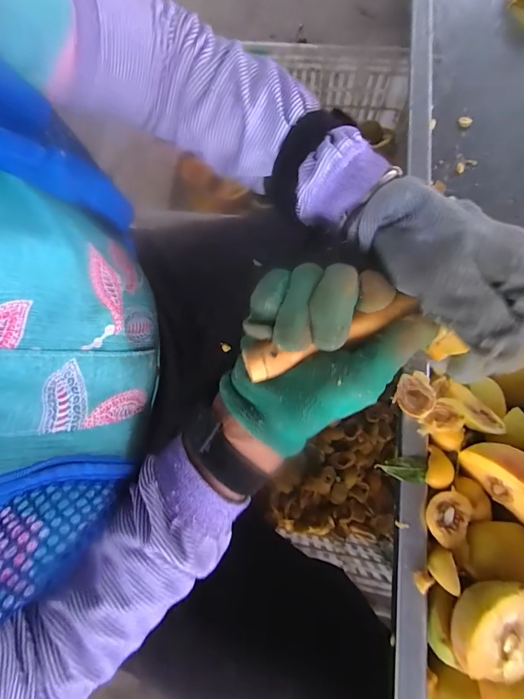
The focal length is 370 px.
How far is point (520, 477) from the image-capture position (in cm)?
25.4

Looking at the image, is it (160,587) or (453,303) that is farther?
(160,587)

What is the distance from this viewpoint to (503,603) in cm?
24.6

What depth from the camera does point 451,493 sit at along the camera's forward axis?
290mm

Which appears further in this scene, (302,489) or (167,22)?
(302,489)

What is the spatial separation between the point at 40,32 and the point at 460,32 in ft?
1.714

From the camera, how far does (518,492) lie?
0.259m

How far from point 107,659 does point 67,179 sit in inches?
10.39

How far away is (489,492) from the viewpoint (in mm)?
292

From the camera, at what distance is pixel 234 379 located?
0.230 meters

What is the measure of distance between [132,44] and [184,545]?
0.302 meters

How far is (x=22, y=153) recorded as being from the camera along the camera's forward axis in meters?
0.154

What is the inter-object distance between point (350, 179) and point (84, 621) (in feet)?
0.982

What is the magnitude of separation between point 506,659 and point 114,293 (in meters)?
0.342

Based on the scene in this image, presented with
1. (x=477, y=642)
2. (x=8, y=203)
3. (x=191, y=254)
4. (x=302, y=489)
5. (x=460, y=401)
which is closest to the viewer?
(x=8, y=203)

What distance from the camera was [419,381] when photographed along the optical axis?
1.002 ft

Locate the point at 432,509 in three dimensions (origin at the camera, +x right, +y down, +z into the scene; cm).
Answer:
(12.8, 11.7, 28.7)

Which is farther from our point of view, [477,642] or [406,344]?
[477,642]

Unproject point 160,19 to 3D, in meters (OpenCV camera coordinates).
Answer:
(-0.062, -0.204, 0.217)

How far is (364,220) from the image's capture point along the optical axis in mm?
222

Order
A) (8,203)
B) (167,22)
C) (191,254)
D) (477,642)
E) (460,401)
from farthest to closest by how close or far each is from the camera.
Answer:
(191,254) > (460,401) > (477,642) > (167,22) > (8,203)

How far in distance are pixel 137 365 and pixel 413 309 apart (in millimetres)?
179

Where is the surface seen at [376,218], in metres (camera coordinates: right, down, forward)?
(0.069, -0.079, 0.219)
